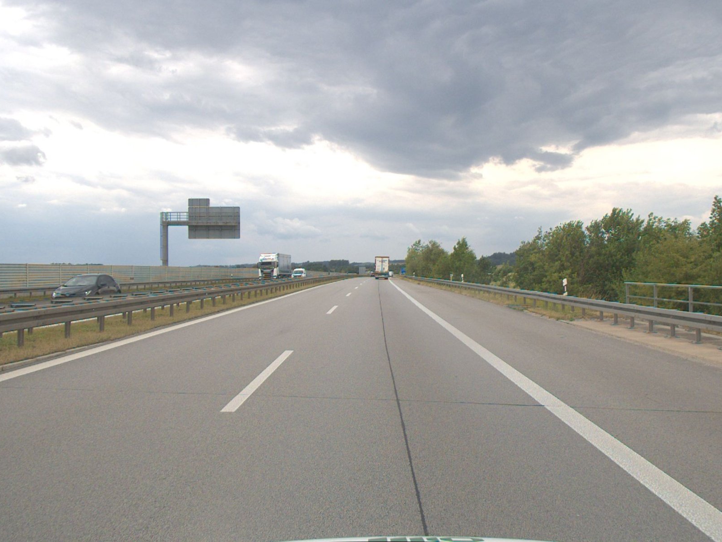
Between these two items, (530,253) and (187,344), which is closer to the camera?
(187,344)

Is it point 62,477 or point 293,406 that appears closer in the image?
point 62,477

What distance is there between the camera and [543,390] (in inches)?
369

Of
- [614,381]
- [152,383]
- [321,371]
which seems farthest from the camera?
[321,371]

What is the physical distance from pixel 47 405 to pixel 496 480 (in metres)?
5.18

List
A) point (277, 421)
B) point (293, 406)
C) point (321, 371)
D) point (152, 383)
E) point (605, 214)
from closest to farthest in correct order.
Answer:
1. point (277, 421)
2. point (293, 406)
3. point (152, 383)
4. point (321, 371)
5. point (605, 214)

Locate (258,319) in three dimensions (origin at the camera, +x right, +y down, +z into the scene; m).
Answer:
(-3.06, 1.38, 21.89)

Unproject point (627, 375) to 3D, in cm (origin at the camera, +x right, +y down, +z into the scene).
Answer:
(401, 150, 1086)

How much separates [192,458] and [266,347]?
8341 millimetres

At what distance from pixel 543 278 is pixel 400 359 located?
102 feet

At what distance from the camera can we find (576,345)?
15.3 meters

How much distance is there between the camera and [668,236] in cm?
2559

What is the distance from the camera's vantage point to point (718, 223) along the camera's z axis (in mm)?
29227

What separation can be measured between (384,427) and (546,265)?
117 feet

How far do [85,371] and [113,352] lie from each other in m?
2.49

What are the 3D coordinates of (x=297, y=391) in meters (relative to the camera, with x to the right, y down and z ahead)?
(-0.80, 1.44, 9.20)

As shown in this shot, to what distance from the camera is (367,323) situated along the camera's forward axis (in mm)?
20544

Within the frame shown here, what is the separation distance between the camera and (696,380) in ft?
34.0

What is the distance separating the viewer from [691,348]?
563 inches

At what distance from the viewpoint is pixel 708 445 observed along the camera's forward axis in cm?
648

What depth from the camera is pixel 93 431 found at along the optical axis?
271 inches

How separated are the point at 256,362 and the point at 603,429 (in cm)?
631

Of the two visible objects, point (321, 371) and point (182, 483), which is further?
point (321, 371)
